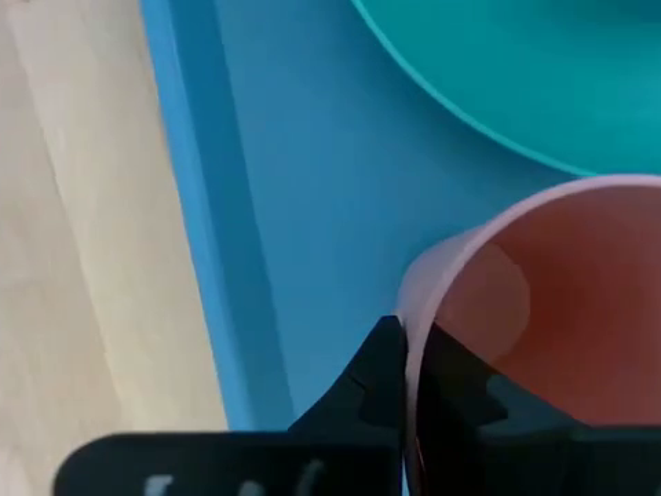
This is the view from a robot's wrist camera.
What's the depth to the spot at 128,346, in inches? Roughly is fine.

Approximately 7 in.

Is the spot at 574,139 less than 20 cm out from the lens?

Yes.

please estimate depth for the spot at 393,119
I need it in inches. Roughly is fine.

Approximately 6 in.

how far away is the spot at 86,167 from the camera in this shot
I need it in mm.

Approximately 172 mm.

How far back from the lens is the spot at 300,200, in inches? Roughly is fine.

Approximately 6 in.

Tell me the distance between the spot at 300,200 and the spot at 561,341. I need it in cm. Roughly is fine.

Approximately 10 cm.

